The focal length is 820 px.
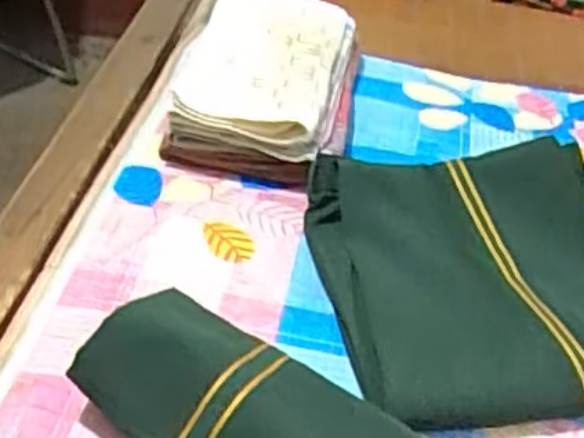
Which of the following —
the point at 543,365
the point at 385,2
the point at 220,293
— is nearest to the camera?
the point at 543,365

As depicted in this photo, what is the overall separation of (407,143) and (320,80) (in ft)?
0.434

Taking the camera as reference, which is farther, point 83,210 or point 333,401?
point 83,210

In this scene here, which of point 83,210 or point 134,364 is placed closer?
point 134,364

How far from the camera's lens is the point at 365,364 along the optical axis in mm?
714

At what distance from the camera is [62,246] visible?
820 mm

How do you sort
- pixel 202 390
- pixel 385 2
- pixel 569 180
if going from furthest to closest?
pixel 385 2, pixel 569 180, pixel 202 390

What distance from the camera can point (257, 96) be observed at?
95.6 centimetres

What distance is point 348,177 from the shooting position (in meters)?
0.845

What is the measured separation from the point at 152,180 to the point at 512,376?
1.441ft

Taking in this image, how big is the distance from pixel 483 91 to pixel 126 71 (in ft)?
1.606

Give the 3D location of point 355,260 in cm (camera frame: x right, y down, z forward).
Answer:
(6.2, 4.1, 80.8)

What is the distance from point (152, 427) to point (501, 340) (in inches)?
11.91

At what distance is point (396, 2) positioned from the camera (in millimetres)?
1344

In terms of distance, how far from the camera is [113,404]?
60.6 centimetres

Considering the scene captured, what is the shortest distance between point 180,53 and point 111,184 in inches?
9.55

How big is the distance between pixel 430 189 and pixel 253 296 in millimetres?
211

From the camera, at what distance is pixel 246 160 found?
35.14 inches

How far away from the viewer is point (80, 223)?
0.846 metres

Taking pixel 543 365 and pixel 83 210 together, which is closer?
pixel 543 365

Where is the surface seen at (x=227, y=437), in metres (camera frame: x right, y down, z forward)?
(-0.046, 0.156, 0.587)

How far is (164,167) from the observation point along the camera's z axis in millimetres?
916

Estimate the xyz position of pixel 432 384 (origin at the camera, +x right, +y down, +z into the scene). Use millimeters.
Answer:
(119, 140, 693)
